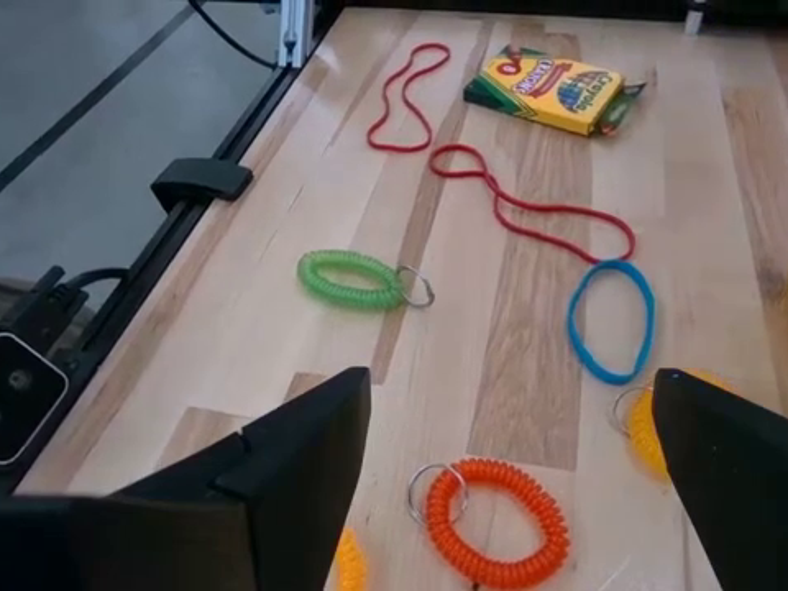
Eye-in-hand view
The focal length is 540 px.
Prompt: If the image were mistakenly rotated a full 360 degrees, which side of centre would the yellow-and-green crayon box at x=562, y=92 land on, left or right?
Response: right

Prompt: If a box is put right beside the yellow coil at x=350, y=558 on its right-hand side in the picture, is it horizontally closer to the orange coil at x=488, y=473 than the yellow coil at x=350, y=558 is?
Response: yes

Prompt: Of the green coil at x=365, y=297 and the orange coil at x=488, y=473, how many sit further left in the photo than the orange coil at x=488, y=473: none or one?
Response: one

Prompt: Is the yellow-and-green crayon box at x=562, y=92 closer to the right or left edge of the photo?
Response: right

